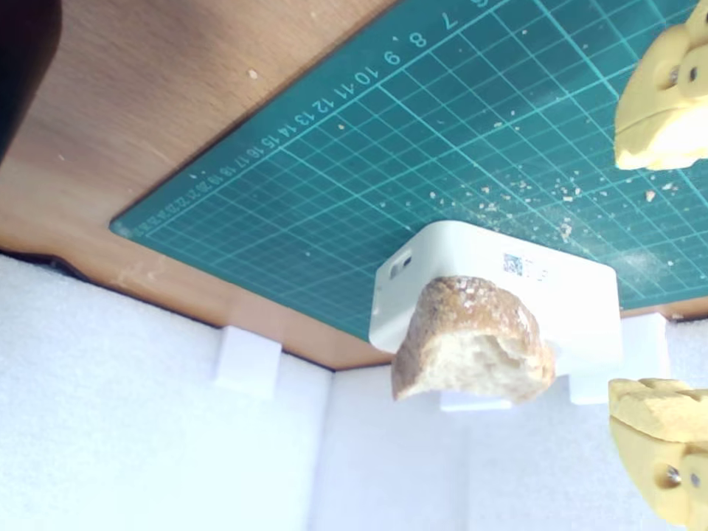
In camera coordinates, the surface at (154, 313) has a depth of 22 inches.
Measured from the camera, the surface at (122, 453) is 20 inches away.
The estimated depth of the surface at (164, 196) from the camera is 15 inches.
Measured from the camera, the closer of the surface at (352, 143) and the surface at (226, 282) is the surface at (352, 143).
